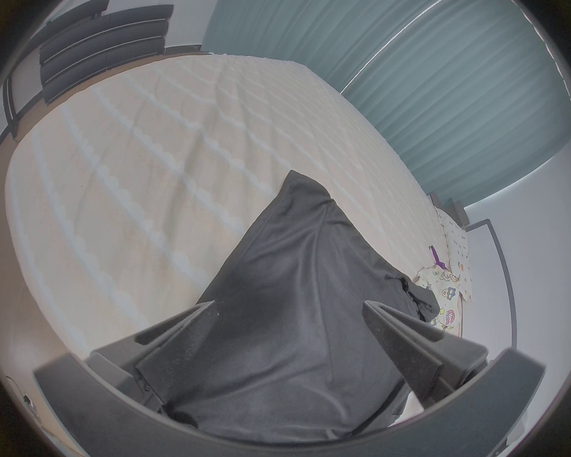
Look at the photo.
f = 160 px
how far away is the spot at pixel 328,351 from the camera in this shot
(Unit: centimetres) Roughly is fine.
Answer:
18 cm
Could you check if the spot at pixel 389,314 is closer to the camera than 20 cm?
Answer:
yes
please estimate depth for the spot at pixel 230,363
(Unit: centimetres) Roughly is fine.
Answer:
13 cm
What distance is the spot at pixel 361,235 from the camera at? (Unit: centimetres) Roughly is fine.
Answer:
31 cm
